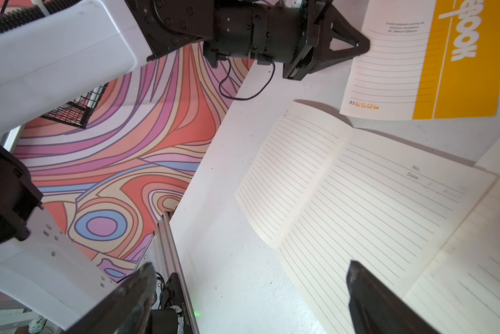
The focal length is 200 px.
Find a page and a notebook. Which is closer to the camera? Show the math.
Page: at (304, 141), depth ≈ 33.0 cm
Notebook: at (427, 73), depth ≈ 23.0 cm
Comparison: 23.0 < 33.0
Closer: notebook
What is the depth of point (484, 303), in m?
0.15
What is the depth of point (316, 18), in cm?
22.1
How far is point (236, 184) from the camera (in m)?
0.42
